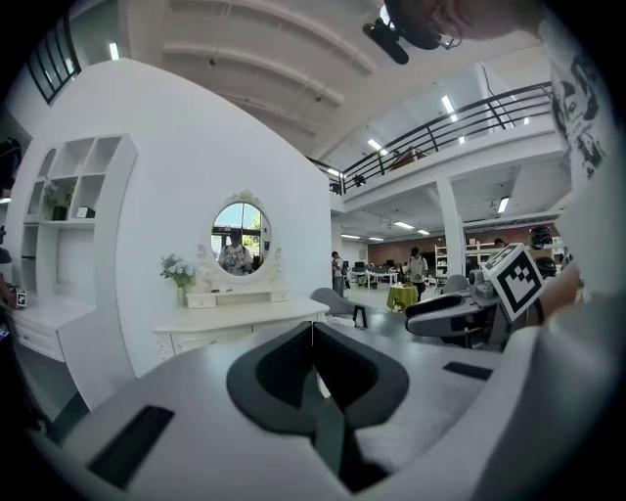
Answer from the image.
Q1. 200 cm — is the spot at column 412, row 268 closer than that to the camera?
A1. nope

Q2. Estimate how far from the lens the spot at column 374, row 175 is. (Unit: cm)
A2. 320.7 cm

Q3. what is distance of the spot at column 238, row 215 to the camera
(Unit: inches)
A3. 40.2 in

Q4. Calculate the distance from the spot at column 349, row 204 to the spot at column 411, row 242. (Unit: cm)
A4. 394.6 cm

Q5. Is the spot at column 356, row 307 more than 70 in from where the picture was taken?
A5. nope

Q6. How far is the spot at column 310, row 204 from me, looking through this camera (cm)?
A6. 142.4 cm

